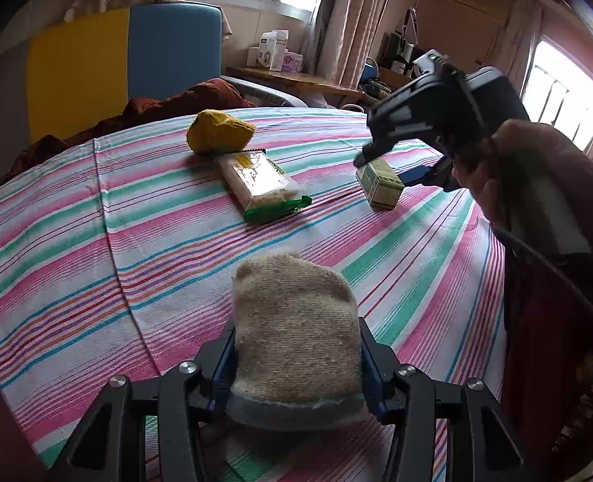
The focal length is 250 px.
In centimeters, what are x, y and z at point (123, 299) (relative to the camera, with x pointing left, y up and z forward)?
(9.8, -3.1, 11.1)

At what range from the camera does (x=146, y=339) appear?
9.9cm

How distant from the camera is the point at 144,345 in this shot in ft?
0.317

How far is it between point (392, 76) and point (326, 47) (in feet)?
2.628

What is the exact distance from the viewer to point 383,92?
143.0cm

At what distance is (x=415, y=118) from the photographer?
15.9cm

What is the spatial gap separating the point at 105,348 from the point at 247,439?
8.4 centimetres

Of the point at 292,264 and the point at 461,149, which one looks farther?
the point at 461,149

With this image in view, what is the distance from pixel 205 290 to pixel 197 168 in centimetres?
15.1

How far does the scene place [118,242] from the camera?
0.139 meters

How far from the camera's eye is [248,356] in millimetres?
84

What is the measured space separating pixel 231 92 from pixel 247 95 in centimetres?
36.3

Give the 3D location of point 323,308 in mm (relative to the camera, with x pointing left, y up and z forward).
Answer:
(-11, -27, 94)

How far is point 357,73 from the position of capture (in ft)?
4.391

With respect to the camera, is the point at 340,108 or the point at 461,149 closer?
the point at 461,149

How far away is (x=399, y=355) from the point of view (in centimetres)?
12.3

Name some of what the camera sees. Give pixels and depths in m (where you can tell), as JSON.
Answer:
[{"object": "striped sheet", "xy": [97, 238], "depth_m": 0.136}, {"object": "clear cracker pack", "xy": [260, 182]}]

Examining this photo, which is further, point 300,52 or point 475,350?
point 300,52
